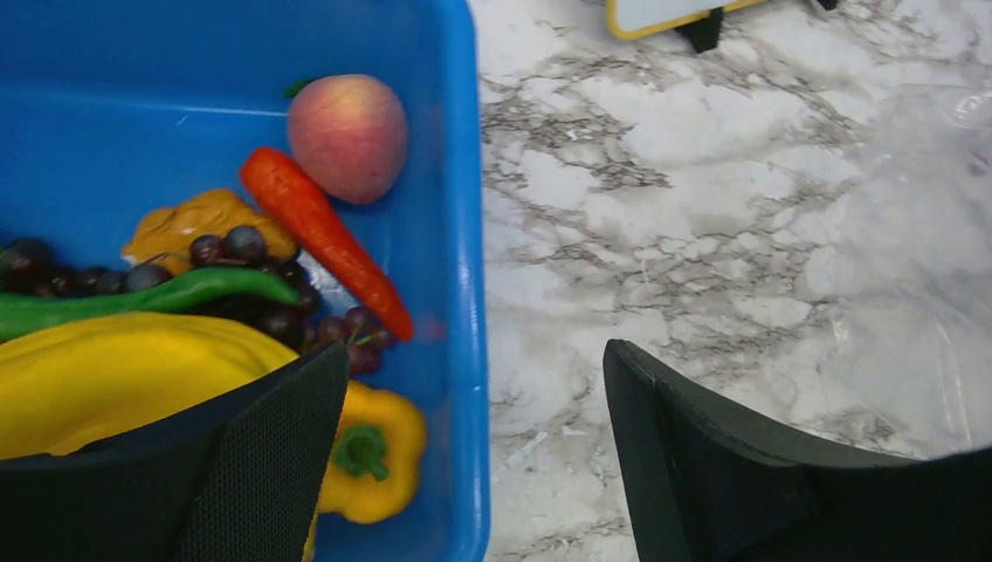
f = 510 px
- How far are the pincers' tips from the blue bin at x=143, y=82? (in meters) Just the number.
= 0.296
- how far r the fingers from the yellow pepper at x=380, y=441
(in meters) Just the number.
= 0.136
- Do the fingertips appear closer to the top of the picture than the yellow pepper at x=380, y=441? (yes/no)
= yes
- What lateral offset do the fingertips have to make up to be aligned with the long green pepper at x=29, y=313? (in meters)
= left 0.202
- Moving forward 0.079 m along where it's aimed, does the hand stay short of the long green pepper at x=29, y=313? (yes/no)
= no
